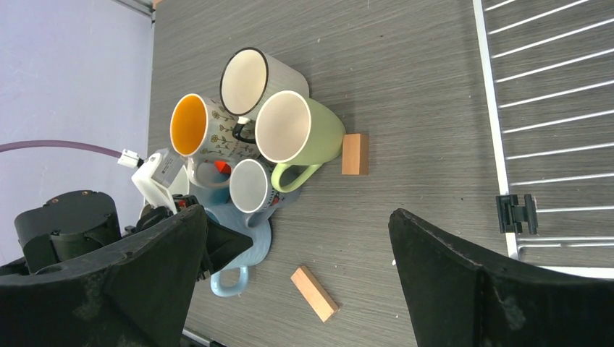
### Moving your eyes upward from the bottom of the picture, which do you hit first: the light blue cup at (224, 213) or the wooden block at (308, 285)?
A: the light blue cup
B: the wooden block
B: the wooden block

### Suppose the light blue cup was the goal and the gripper had been traveling to the right as the camera sees it. Has it stopped short or overshot?
A: stopped short
B: overshot
B: overshot

